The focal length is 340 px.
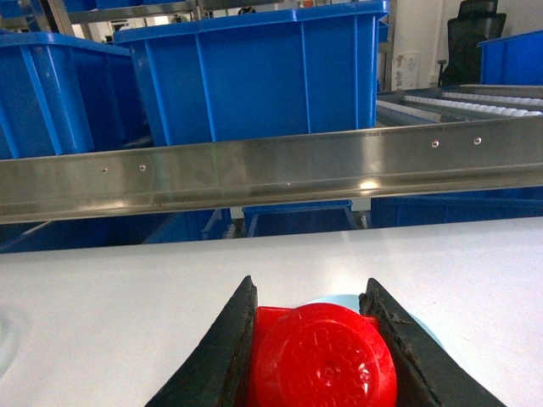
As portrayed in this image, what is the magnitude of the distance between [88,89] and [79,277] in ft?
0.942

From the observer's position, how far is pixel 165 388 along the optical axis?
0.199 feet

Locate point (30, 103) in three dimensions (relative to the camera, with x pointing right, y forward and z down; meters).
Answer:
(-0.330, 0.448, -0.141)

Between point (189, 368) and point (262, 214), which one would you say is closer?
point (189, 368)

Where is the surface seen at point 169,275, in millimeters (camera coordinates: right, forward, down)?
(-165, 508, 99)

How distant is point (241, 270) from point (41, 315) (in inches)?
10.93

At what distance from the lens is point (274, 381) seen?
0.066 metres

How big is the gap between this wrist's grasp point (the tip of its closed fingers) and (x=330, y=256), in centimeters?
41.8

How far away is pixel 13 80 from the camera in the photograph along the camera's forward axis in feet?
1.432

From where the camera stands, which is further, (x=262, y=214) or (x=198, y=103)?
(x=262, y=214)

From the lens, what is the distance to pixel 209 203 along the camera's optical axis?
50.1 cm

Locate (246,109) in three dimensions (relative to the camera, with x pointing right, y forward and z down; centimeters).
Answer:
(-4.3, 45.2, -13.3)

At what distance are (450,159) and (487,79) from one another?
0.951 metres

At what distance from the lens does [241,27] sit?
41.0cm

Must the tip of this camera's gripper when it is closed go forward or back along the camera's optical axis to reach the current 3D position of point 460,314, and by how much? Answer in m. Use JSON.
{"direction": "forward", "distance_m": 0.295}

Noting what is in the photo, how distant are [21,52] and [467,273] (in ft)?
2.103

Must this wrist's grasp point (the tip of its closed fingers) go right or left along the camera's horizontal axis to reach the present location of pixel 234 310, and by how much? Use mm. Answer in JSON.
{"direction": "left", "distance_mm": 19}

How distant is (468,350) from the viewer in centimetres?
35.4

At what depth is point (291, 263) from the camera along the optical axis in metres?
0.505

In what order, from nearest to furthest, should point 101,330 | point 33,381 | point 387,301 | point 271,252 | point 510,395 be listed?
point 387,301 → point 510,395 → point 33,381 → point 101,330 → point 271,252

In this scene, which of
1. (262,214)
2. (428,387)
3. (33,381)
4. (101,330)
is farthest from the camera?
(262,214)

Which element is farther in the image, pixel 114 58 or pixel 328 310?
pixel 114 58

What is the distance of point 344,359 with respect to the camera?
0.220ft

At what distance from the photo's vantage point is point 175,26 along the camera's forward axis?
40.7 centimetres

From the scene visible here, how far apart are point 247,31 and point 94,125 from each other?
0.896ft

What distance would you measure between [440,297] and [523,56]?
104.3 centimetres

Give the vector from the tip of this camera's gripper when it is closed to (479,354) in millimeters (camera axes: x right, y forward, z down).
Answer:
(199, 248, 127)
